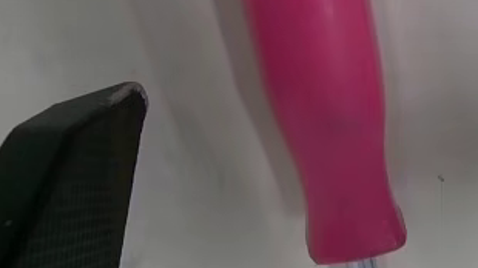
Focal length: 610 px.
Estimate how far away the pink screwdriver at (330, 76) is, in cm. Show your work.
Real span ≈ 1.9 cm
Opposite edges: (265, 89), (382, 67)
Span in pixels = √((382 - 265)² + (89 - 67)²) = 119 px
Depth = focal length · real span / span in pixels = 610 · 1.9 / 119 = 9.7 cm
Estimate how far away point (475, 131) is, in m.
0.11
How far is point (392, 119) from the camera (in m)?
0.11
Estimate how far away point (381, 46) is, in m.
0.10
